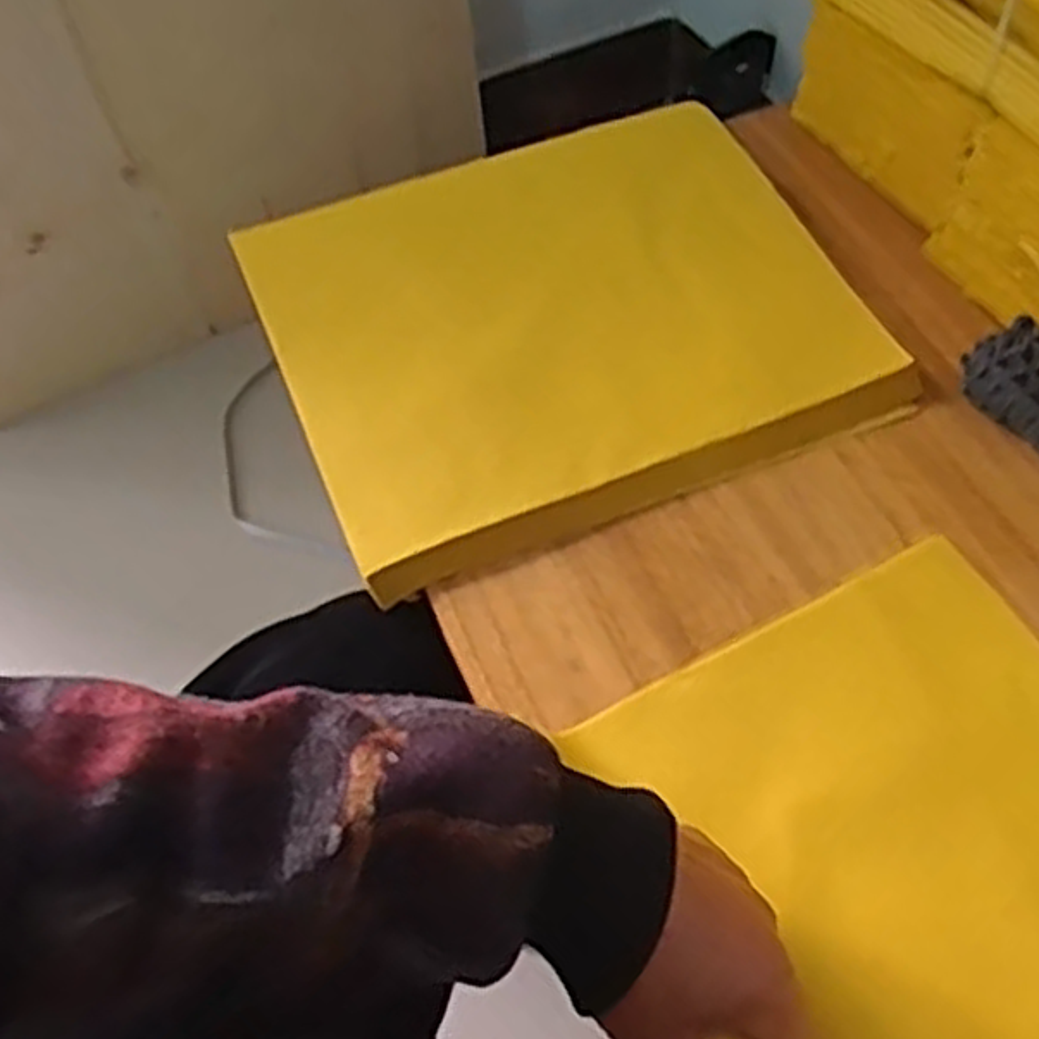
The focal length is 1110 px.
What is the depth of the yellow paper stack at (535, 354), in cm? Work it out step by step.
Opposite edges: (306, 443), (823, 248)
Real size ~ 29.9 cm
Apparent size = sqrt((823 - 306)**2 + (443 - 248)**2) = 553 px
Distance = focal length * real size / apparent size = 1110 * 29.9 / 553 = 60.0 cm
